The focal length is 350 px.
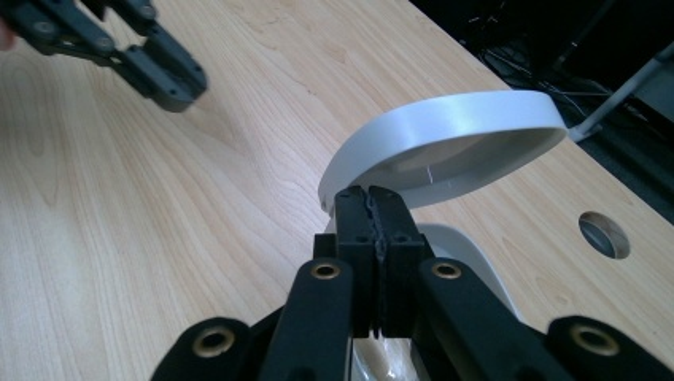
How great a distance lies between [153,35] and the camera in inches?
7.62

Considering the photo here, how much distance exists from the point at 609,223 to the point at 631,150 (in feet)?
5.188

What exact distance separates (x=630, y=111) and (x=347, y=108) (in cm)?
187.1

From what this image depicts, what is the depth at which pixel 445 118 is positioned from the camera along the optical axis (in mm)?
86

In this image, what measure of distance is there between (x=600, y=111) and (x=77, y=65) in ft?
5.589

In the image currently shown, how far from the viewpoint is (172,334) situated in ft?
0.676

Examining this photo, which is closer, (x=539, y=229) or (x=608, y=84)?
(x=539, y=229)

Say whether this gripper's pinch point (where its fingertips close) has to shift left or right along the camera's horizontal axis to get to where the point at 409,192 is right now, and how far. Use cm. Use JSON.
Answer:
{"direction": "right", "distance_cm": 3.1}

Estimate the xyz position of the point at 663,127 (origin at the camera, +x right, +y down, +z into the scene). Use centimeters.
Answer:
(145.6, -27.8, 152.9)

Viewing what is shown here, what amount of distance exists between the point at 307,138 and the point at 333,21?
0.209 metres

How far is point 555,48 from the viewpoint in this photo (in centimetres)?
177.2

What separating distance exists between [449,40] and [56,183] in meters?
0.462

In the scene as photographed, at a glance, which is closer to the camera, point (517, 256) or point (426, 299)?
point (426, 299)

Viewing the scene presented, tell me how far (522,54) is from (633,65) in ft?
1.501

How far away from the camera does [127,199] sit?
250 millimetres

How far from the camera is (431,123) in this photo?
8.7 cm

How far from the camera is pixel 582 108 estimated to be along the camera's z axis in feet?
5.125

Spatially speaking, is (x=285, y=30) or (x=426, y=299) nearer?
(x=426, y=299)

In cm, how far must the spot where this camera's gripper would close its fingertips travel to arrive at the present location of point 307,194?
17.3

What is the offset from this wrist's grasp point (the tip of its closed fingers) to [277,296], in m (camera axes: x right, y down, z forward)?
(-0.048, 0.065, 0.119)

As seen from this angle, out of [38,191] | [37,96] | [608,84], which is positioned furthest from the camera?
[608,84]

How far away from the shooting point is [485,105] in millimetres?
86

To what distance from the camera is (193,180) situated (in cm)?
27.0

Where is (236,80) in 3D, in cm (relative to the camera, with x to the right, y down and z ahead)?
(-10.0, -11.0, 34.3)

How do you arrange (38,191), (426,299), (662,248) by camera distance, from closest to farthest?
(426,299) < (38,191) < (662,248)

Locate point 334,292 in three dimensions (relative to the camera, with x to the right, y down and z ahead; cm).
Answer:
(0.0, 1.9, 6.4)

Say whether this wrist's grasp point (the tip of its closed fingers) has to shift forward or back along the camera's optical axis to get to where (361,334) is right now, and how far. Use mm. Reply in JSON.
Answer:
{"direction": "back", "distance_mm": 33}
